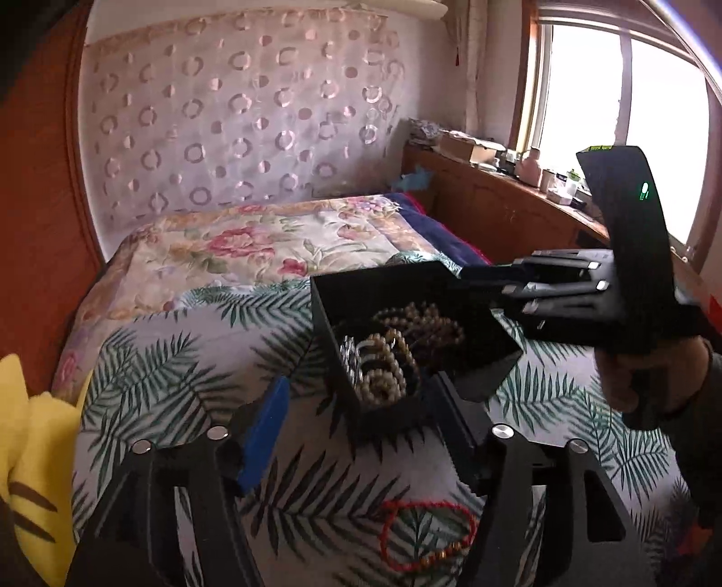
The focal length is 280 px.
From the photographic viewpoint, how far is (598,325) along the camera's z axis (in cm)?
9.3

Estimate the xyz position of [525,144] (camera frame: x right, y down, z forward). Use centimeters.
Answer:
(117.5, -116.3, 147.0)

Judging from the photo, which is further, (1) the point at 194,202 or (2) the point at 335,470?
(1) the point at 194,202

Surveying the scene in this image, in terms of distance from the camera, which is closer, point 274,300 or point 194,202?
point 274,300

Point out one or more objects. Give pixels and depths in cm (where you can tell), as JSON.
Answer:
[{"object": "red bead bracelet", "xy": [429, 533]}, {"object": "black jewelry box", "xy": [325, 303]}, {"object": "brown bead strand", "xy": [429, 321]}, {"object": "yellow plush toy", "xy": [27, 474]}, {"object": "wooden ledge", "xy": [497, 199], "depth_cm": 136.0}, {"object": "pearl necklace", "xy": [384, 375]}]

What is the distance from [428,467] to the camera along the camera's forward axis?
163 millimetres

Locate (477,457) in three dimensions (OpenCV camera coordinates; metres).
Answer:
(0.033, 0.042, 0.066)

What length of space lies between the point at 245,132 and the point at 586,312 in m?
1.993

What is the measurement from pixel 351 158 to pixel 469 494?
2.128 m

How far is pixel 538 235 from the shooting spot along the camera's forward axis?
1182 mm

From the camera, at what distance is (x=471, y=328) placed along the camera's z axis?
22.5 cm

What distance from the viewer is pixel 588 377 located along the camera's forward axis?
8.75 inches

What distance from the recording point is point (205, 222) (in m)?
1.065

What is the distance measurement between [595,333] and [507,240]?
1.518 metres

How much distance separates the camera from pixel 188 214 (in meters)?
1.091

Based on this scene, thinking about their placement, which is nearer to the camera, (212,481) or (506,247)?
(212,481)

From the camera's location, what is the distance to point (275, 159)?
1.678 m

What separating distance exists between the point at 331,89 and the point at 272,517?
2.116 meters
